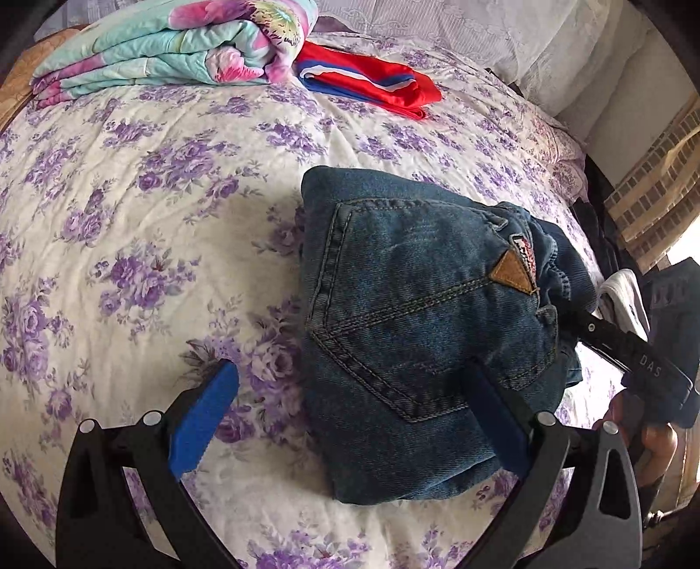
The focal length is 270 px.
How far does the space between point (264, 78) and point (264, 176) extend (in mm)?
183

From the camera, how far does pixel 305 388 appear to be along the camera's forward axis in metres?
0.113

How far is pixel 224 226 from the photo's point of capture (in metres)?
0.141

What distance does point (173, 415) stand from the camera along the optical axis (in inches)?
2.57

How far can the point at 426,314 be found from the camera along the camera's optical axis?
0.107 metres

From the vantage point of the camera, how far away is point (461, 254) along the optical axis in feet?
0.383

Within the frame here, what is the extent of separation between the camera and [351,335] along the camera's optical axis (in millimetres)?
105

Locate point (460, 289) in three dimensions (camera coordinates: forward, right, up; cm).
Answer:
(11.0, 4.9, -0.1)

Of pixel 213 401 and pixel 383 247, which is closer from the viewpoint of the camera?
pixel 213 401

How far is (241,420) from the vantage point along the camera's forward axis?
0.100 m

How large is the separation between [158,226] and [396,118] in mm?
334

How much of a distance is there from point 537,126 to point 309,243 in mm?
842

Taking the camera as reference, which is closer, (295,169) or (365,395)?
(365,395)

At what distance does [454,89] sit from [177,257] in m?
0.658

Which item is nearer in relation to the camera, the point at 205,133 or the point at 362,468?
the point at 362,468

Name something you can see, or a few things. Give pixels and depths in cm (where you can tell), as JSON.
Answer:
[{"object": "rolled floral quilt", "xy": [175, 48]}, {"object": "folded blue denim pants", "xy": [420, 315], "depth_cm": 10.7}, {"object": "pale folded garment", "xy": [626, 298]}, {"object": "flowered bedspread", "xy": [131, 197], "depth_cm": 12.8}]

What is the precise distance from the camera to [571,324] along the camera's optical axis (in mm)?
130

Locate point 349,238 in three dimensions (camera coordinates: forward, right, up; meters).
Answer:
(0.116, 0.001, 0.021)
